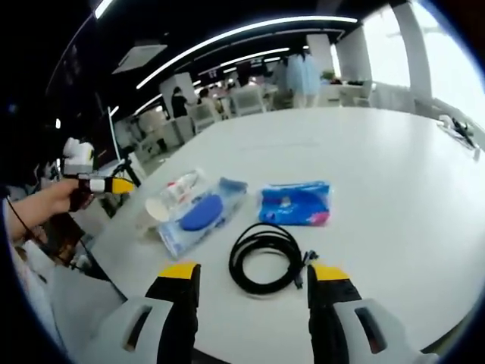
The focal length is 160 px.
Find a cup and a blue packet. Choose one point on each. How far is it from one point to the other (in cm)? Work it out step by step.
Cup: at (152, 213), depth ~ 28.8 cm
Blue packet: at (295, 204), depth ~ 28.8 cm
Offset across the image ~ 29.0 cm
Depth offset = 28.8 - 28.8 = 0.0 cm
Straight-line distance = sqrt(offset across the image**2 + depth offset**2) = sqrt(29.0**2 + 0.0**2) = 29.0 cm
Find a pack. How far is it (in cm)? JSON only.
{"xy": [198, 214], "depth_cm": 33.1}
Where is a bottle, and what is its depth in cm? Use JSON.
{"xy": [179, 188], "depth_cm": 39.1}
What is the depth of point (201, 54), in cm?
364.3
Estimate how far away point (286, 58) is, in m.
1.907
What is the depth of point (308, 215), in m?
0.260
